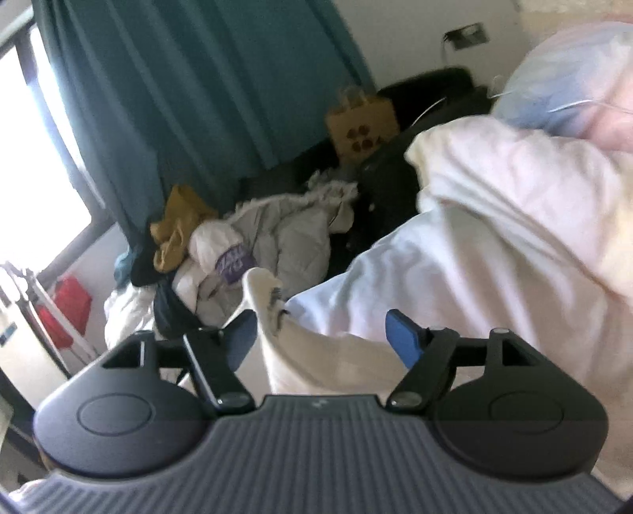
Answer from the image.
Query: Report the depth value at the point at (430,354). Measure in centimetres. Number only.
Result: 7.7
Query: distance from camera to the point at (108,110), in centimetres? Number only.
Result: 90.3
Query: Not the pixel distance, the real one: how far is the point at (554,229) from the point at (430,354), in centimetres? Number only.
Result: 27.7
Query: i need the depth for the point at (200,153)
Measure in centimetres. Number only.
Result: 118.2
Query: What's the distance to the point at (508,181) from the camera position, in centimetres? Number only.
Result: 30.3
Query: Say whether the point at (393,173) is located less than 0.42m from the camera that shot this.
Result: Nope.
